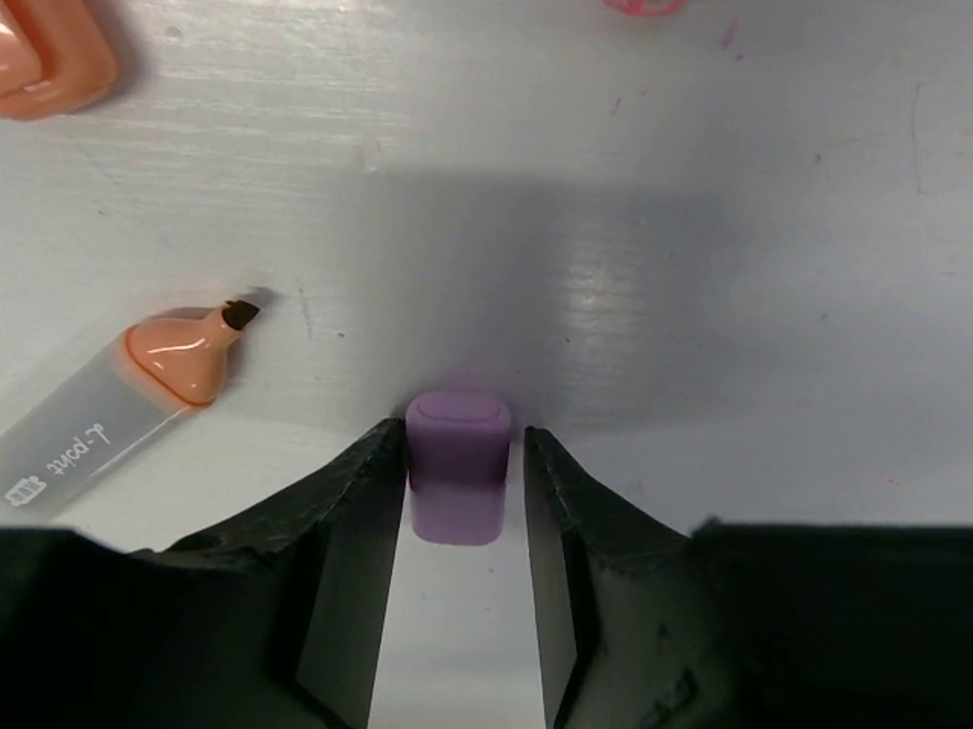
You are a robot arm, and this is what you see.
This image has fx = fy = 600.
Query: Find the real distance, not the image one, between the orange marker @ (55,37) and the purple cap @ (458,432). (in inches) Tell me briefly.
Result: Looks like 3.9 inches.
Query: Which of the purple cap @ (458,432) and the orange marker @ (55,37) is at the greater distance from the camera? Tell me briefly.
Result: The purple cap, by depth.
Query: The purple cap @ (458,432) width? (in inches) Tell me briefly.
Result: Looks like 0.9 inches.
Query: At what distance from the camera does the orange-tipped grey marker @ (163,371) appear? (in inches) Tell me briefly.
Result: Around 4.9 inches.
